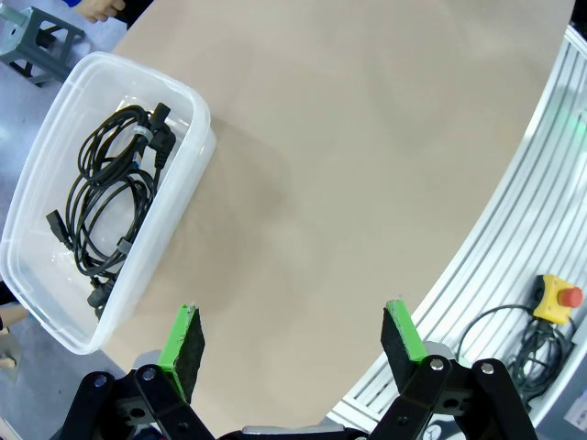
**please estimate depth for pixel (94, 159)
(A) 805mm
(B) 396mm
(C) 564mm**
B

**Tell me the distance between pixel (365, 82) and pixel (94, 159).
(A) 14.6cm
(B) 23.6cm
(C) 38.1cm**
C

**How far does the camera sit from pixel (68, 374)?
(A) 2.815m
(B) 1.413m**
B

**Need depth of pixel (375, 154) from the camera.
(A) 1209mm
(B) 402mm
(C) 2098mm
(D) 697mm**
B

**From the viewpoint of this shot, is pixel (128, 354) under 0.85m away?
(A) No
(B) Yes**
B

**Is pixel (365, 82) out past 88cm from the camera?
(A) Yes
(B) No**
B

